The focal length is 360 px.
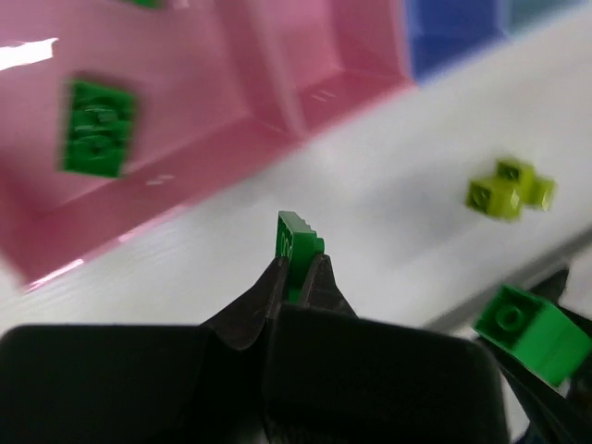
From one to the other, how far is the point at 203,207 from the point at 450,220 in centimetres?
27.3

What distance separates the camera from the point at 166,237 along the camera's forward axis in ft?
0.850

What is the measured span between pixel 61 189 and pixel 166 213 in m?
0.088

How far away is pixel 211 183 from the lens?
0.183m

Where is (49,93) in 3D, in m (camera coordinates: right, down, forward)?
(-0.131, -0.070, 0.191)

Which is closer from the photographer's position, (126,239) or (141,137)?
(126,239)

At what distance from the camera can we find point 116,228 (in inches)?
6.91

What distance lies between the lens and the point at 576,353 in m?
0.186

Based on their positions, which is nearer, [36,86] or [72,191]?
[36,86]

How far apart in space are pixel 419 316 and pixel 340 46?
34.1cm

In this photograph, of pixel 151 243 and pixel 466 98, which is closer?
pixel 151 243

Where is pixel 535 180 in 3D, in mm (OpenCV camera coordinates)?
(254, -47, 382)

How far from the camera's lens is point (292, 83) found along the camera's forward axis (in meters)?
0.248

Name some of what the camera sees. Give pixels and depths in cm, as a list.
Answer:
- thin green plate [298,242]: 15.2 cm

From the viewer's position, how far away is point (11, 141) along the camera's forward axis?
0.630 feet

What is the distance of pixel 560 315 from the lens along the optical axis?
0.587ft

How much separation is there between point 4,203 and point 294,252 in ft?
0.484

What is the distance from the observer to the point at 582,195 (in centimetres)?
51.5
